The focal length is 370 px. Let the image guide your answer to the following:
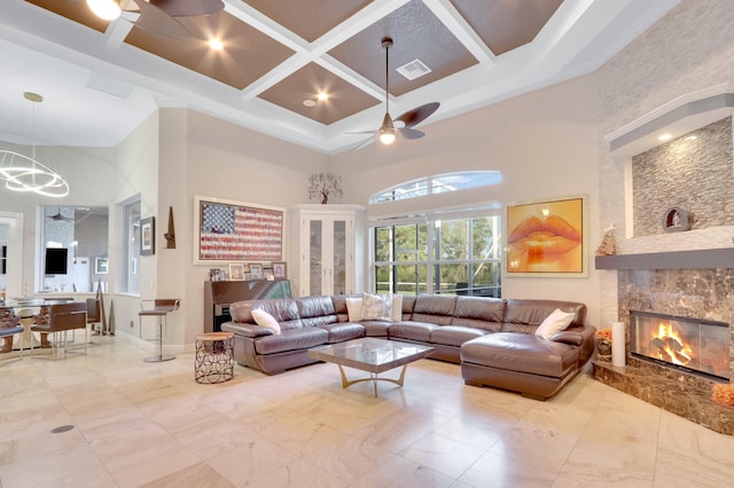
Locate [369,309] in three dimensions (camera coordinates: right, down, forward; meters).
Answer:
(0.05, 1.06, 5.96)

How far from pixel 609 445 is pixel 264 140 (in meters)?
6.56

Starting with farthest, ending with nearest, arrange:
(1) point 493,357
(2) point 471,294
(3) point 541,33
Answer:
(2) point 471,294 > (3) point 541,33 > (1) point 493,357

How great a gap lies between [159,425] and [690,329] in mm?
4914

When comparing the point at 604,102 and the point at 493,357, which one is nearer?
the point at 493,357

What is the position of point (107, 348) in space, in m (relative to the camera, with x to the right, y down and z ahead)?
(-4.20, 1.70, 5.99)

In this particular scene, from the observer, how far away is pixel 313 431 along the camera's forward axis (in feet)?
9.58

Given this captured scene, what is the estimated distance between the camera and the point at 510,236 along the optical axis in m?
5.52

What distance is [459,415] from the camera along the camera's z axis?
3223 mm

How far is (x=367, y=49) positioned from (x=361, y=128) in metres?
2.22

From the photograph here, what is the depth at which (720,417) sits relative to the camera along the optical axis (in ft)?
9.40

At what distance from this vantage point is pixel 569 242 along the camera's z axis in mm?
4938

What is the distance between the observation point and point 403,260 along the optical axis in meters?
7.05

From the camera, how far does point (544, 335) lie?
4.29 metres

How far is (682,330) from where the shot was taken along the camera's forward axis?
3.66m

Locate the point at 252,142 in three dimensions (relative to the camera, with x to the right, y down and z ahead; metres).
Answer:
(-2.08, -1.85, 6.73)

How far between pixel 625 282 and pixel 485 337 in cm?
175

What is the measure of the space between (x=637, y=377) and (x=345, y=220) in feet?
16.7

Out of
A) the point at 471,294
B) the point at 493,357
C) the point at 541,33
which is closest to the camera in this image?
the point at 493,357

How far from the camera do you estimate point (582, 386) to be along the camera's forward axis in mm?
3992

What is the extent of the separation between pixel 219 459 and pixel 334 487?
2.83 feet

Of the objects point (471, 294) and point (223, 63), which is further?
point (471, 294)

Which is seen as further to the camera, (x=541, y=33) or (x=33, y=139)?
(x=33, y=139)
